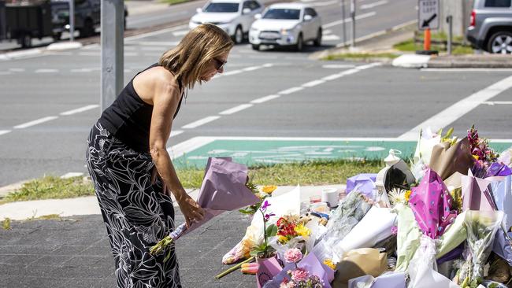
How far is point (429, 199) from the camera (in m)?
4.836
